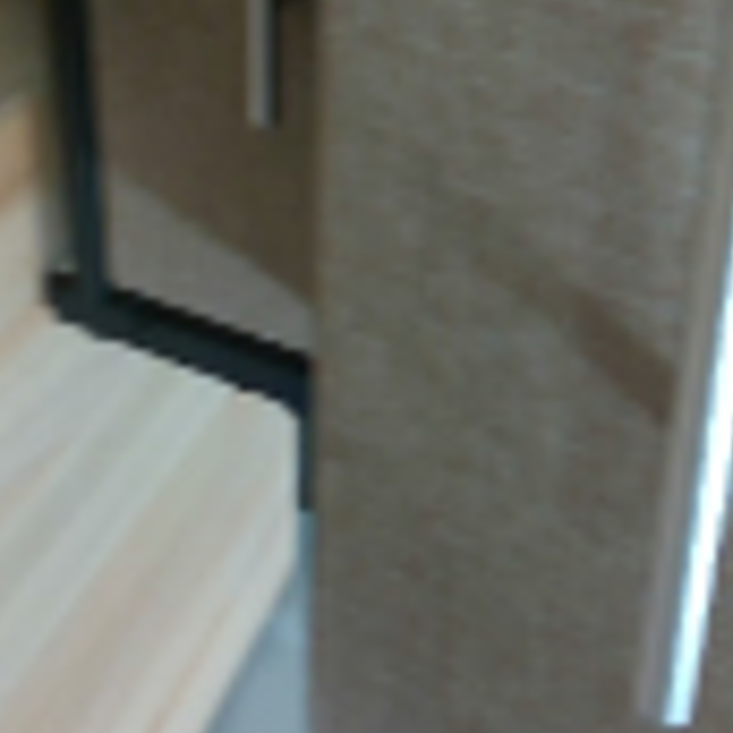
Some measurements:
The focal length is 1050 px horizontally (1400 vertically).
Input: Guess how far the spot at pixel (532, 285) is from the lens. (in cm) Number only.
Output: 24.9
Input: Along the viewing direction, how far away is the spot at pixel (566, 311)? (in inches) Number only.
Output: 9.7
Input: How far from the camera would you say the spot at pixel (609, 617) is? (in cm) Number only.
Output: 26.8
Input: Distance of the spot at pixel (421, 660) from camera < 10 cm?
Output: no
